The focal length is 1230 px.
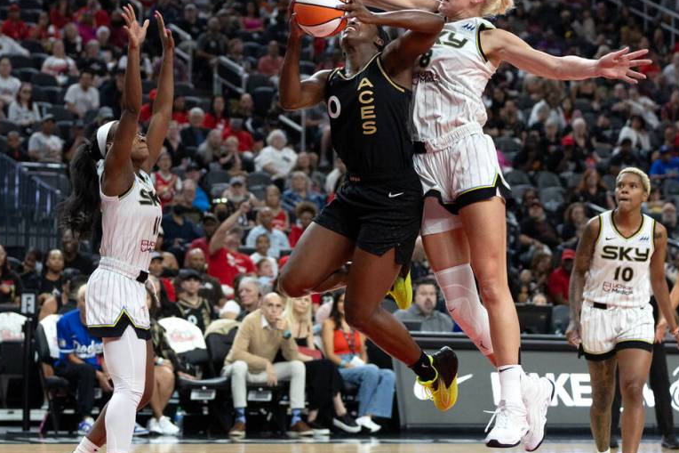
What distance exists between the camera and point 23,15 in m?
19.0

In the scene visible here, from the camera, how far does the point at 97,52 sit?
1809cm

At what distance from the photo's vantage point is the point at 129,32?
6.43 meters

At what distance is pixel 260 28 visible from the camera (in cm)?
2100

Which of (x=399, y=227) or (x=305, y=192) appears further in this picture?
(x=305, y=192)

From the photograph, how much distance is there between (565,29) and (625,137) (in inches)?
192

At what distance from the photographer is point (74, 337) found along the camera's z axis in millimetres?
11842

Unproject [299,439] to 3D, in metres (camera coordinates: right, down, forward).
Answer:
(-0.40, 2.09, 12.11)

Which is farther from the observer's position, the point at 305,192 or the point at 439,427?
the point at 305,192

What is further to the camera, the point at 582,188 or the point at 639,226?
the point at 582,188

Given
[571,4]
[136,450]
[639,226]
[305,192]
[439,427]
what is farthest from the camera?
[571,4]

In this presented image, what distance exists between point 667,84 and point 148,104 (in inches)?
430

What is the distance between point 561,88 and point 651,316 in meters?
13.1

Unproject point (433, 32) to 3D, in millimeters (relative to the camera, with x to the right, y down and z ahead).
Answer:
(436, -901, 5740)

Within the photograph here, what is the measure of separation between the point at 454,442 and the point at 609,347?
3.88 meters

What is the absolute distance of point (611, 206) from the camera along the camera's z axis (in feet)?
58.1

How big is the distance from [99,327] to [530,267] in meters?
9.87

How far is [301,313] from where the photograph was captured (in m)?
12.9

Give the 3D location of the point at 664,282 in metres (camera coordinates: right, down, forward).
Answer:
(2.35, 0.40, 8.89)

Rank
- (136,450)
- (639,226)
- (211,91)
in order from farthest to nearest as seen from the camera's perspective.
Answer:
(211,91) → (136,450) → (639,226)

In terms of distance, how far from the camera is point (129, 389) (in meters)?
6.52

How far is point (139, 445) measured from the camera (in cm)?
1099

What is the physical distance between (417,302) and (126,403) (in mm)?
7422
